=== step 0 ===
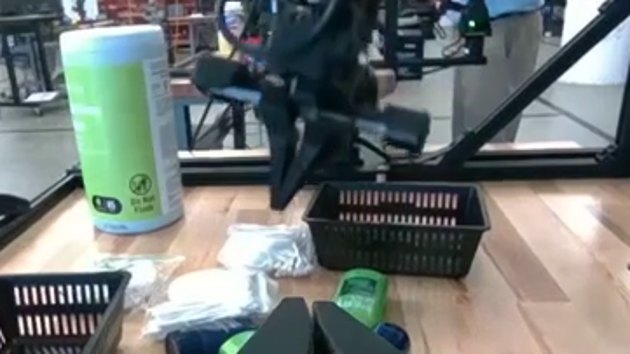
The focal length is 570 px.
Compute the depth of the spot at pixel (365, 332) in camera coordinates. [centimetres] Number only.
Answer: 8.8
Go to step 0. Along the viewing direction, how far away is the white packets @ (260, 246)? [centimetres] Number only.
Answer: 52.7
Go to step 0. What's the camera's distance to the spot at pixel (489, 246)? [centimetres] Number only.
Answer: 56.9
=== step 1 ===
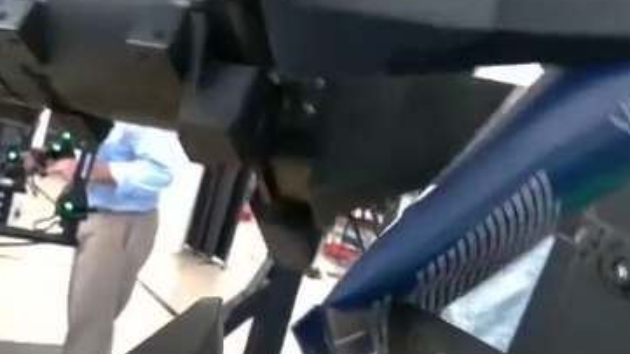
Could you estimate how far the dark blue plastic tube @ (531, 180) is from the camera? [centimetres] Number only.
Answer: 11.2
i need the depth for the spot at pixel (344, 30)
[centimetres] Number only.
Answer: 11.6
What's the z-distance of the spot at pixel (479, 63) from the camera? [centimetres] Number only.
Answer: 12.2
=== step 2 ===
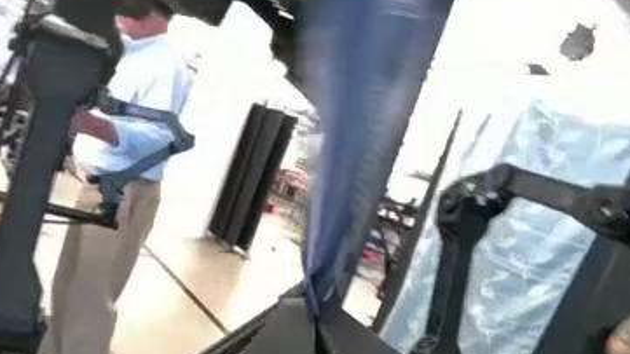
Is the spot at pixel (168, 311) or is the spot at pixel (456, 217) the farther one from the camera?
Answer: spot at pixel (168, 311)
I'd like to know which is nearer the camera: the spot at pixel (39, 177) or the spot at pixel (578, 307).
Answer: spot at pixel (39, 177)
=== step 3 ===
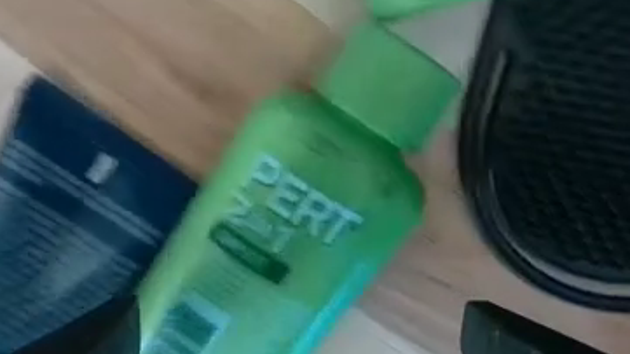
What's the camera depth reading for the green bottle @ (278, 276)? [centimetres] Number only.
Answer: 10.9
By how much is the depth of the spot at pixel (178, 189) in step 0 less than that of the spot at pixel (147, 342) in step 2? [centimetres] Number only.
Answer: 220.3
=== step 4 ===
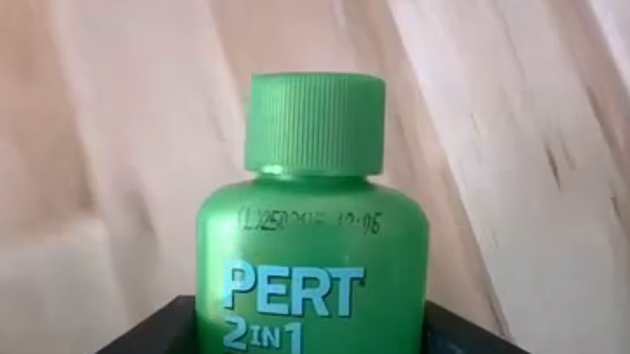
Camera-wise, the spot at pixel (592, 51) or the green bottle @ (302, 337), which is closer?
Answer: green bottle @ (302, 337)
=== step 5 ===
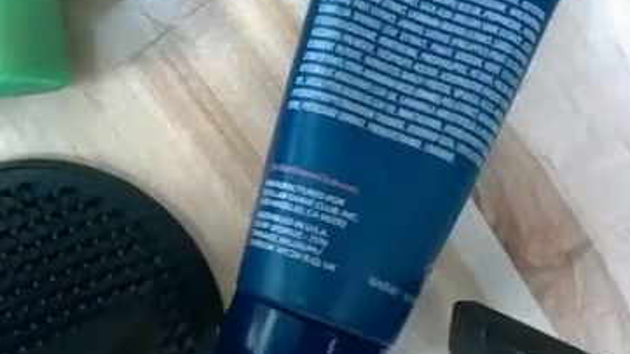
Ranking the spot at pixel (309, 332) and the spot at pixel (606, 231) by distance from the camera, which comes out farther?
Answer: spot at pixel (606, 231)
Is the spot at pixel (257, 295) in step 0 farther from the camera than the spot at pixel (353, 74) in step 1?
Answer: Yes.
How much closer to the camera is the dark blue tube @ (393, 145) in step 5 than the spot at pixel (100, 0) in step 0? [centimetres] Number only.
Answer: 417.5
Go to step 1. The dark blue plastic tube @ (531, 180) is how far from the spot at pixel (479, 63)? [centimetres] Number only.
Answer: 2.7
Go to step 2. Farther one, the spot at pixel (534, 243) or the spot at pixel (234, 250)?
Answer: spot at pixel (234, 250)
